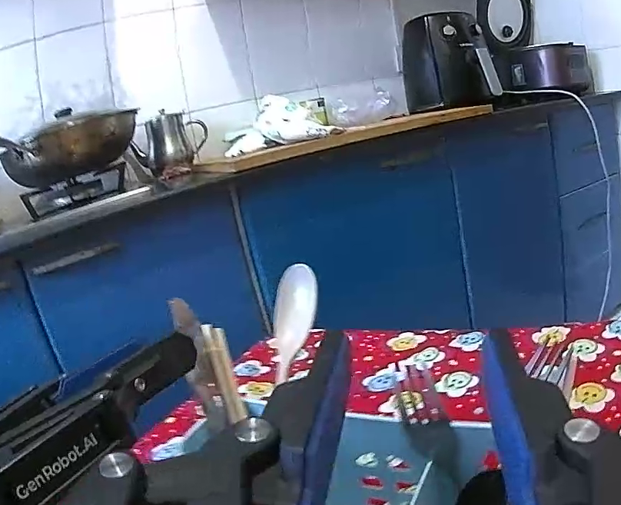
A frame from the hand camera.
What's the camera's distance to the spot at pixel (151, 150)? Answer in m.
1.104
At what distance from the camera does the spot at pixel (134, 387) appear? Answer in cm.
16.7
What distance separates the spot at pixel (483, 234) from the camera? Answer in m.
1.035
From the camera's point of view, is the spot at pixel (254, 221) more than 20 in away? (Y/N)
Y
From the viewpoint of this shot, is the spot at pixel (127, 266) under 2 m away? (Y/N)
Y
